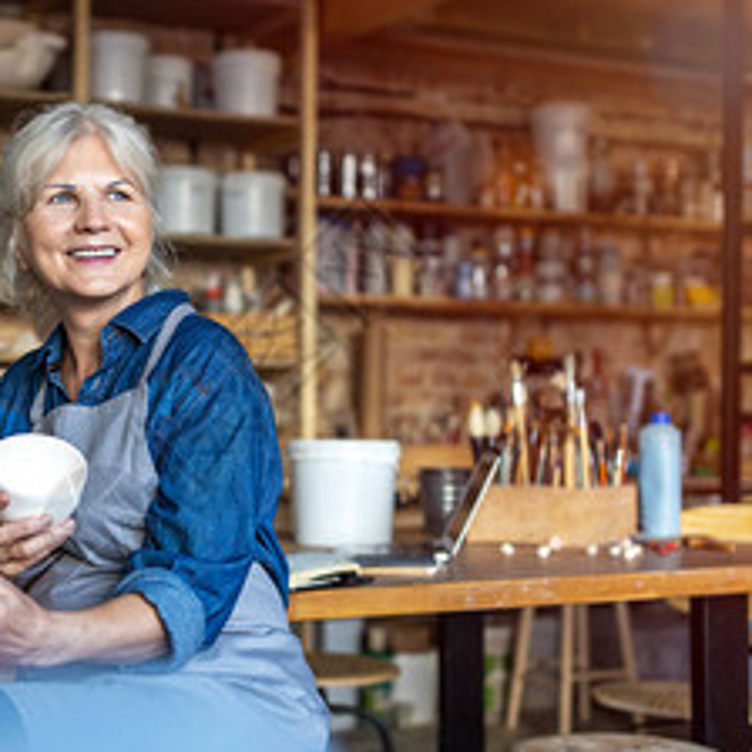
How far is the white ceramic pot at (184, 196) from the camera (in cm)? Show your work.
Edges: (188, 165), (188, 236)
Actual span ~ 25.1 cm
Apparent span = 236 - 165 = 71 px
Focal length ~ 1420 px
Depth = focal length * actual span / apparent span = 1420 * 25.1 / 71 = 502.0 cm
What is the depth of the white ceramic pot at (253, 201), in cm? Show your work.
Edges: (252, 169), (252, 240)
Actual span ~ 25.3 cm
Apparent span = 240 - 169 = 71 px
Depth = focal length * actual span / apparent span = 1420 * 25.3 / 71 = 506.0 cm
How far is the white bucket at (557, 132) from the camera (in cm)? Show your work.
Edges: (560, 101), (560, 161)
Actual span ~ 25.2 cm
Apparent span = 161 - 101 = 60 px
Depth = focal length * actual span / apparent span = 1420 * 25.2 / 60 = 596.4 cm
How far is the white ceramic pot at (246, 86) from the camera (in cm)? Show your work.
Edges: (211, 82), (279, 82)
Actual span ~ 24.4 cm
Apparent span = 279 - 211 = 68 px
Depth = focal length * actual span / apparent span = 1420 * 24.4 / 68 = 509.5 cm
